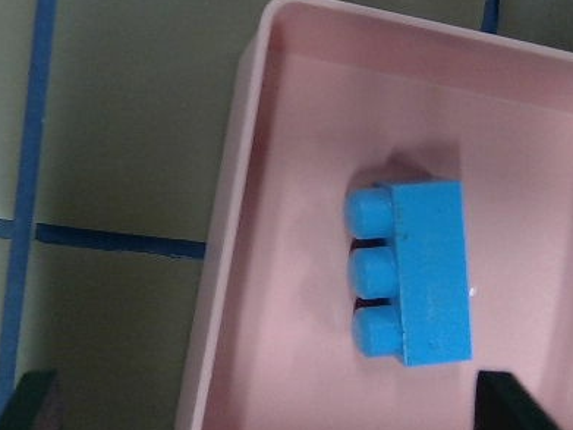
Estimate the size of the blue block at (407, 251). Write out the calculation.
Physical span ≈ 9.7 cm
Edges: (403, 184), (414, 364)
Apparent span = √((414 - 403)² + (364 - 184)²) = 180 px
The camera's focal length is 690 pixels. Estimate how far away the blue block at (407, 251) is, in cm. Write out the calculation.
Depth = focal length · physical span / apparent span = 690 · 9.7 / 180 = 37.2 cm
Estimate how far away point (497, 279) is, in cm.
40.8
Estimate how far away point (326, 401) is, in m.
0.402
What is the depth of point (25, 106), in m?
0.364
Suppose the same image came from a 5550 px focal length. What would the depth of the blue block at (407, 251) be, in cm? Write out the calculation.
Depth = focal length · physical span / apparent span = 5550 · 9.7 / 180 = 299.1 cm
